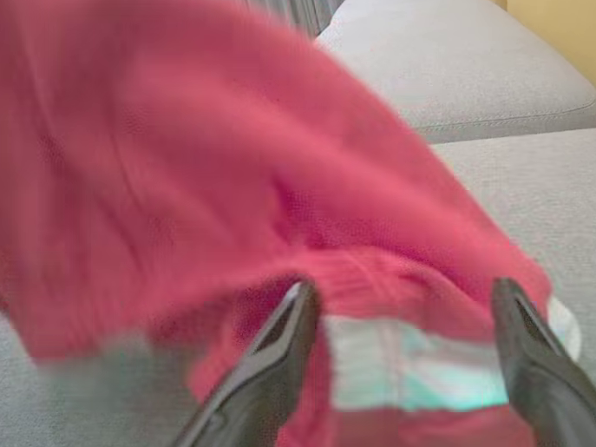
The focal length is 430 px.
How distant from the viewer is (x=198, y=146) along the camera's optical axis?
0.480 feet

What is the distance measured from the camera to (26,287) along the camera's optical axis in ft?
0.543

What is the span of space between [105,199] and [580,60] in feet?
2.531

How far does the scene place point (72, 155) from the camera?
0.511 ft

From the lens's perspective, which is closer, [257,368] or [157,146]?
[257,368]

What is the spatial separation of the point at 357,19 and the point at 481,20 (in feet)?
1.265

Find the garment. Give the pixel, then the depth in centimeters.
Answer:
(189, 172), 14.8 centimeters

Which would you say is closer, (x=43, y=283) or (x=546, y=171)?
(x=43, y=283)

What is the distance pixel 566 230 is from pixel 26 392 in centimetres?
29.1

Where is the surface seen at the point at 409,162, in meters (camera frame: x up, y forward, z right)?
(0.020, 0.140, 0.037)

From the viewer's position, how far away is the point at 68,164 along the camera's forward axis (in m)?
0.157

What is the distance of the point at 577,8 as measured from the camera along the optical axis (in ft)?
2.168

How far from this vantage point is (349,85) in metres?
0.150

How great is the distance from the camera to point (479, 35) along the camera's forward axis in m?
0.783

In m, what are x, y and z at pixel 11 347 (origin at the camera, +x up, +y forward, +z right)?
(-0.068, 0.261, -0.152)

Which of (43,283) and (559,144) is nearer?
(43,283)

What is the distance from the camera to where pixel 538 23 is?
36.11 inches

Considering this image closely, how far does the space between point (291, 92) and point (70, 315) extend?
0.352 ft
